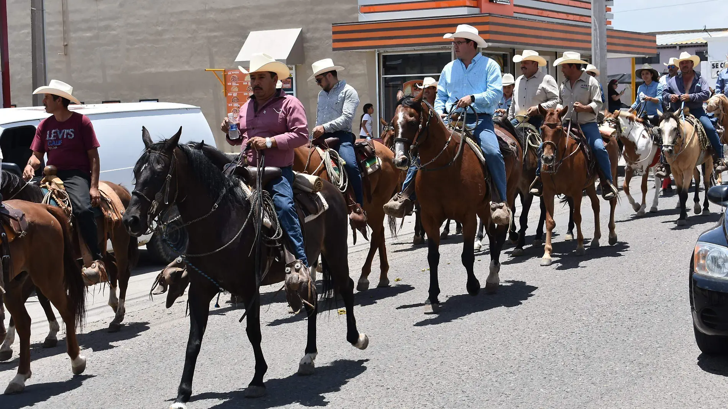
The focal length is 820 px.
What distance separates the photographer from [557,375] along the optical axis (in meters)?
6.35

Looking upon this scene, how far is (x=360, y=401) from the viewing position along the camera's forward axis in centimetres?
610

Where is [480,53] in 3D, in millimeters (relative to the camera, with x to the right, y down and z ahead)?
(1335, -1740, 9461)

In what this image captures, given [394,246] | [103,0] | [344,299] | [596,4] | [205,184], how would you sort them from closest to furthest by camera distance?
[205,184], [344,299], [394,246], [596,4], [103,0]

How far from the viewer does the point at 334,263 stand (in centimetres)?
743

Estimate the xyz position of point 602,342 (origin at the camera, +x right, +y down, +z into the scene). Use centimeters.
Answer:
(207, 120, 716)

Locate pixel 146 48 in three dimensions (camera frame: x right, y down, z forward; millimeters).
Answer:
(-7763, -5584, 29469)

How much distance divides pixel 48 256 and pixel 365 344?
9.73ft

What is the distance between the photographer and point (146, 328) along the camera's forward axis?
913 centimetres

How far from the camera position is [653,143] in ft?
51.4

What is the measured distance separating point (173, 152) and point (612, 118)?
11.6m

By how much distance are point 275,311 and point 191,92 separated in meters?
20.7

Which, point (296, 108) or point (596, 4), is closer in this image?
point (296, 108)

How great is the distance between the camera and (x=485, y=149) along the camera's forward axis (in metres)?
9.41

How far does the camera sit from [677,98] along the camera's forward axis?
15.1 m

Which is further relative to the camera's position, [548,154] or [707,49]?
[707,49]

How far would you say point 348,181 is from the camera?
10352 millimetres

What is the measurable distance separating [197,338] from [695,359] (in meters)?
3.91

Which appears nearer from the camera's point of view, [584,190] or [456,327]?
[456,327]

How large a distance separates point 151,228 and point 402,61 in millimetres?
20115

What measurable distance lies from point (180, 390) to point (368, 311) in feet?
11.1

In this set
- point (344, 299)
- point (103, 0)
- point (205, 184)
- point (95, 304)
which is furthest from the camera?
point (103, 0)

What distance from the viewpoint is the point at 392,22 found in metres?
24.3
